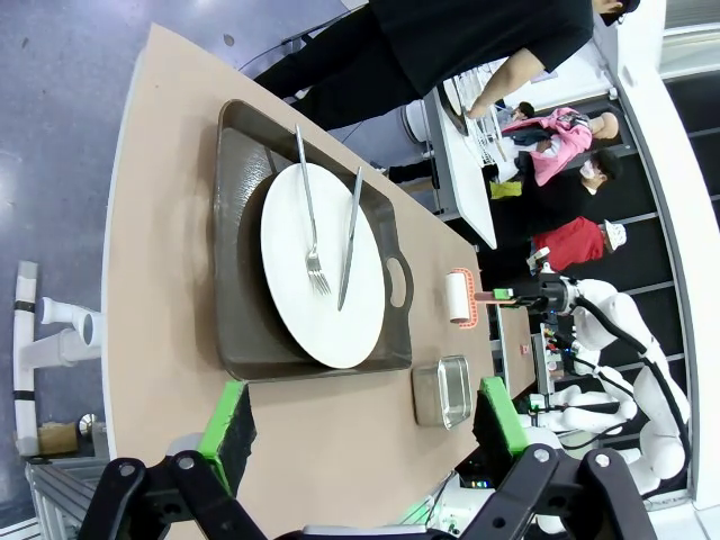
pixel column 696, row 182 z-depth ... 257.0 cm
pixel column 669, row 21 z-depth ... 232.6 cm
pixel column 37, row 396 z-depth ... 72.0 cm
